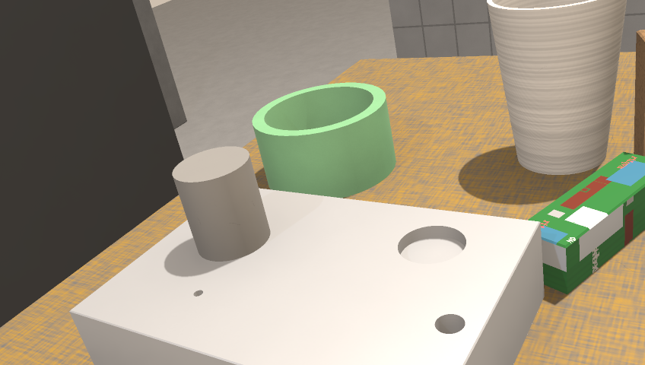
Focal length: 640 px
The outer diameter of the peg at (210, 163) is 4 cm.
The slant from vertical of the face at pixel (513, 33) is 6°.
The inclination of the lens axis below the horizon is 26°.
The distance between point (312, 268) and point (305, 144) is 14 cm.
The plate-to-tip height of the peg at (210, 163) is 4 cm.
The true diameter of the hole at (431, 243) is 3 cm.
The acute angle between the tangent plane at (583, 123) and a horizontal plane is 84°.
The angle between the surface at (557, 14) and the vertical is 6°.
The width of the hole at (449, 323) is 1 cm.
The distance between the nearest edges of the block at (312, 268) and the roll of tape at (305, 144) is 5 cm.
